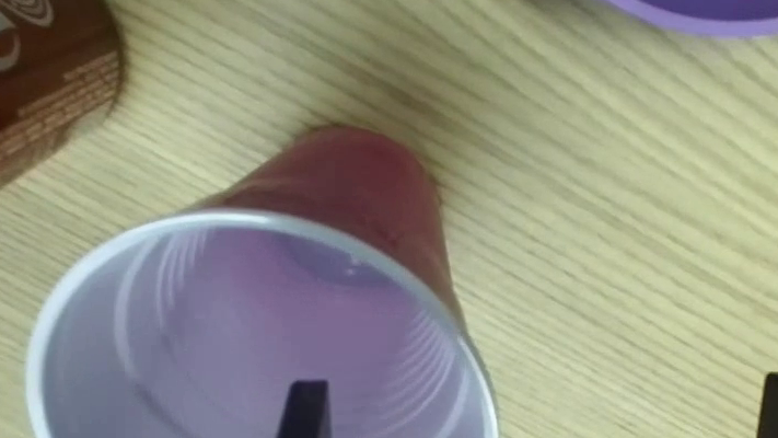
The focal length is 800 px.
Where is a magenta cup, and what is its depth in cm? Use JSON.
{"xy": [278, 287], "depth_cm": 24.8}
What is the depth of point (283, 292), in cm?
25.0
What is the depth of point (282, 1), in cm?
22.9
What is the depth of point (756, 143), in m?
0.234
